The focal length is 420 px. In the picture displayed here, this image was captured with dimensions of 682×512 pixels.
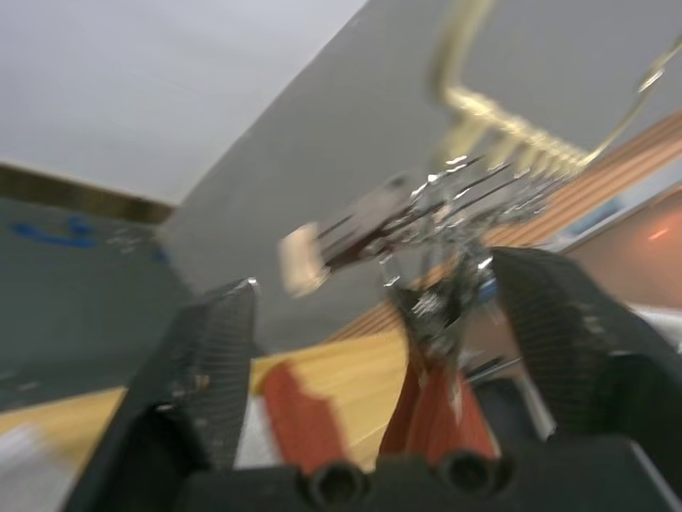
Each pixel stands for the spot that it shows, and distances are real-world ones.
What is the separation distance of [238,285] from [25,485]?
204 millimetres

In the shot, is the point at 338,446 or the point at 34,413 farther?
the point at 338,446

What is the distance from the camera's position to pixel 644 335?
7.0cm

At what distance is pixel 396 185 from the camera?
133 mm

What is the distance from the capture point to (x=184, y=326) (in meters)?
0.082

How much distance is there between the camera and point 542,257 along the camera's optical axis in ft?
0.308

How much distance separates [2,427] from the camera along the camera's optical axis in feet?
0.711

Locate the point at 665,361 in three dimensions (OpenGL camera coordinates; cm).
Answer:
(5.0, -1.7, -6.5)

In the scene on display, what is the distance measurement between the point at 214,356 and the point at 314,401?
0.352 metres

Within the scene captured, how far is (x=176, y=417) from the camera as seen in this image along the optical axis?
0.232 ft

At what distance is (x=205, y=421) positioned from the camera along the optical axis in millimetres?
75

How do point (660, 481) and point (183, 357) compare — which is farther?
point (183, 357)

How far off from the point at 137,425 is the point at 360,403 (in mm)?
426

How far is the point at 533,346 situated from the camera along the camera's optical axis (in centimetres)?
8.6

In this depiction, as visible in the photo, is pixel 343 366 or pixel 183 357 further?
pixel 343 366

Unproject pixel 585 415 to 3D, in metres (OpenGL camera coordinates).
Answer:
(0.042, -0.028, -0.073)

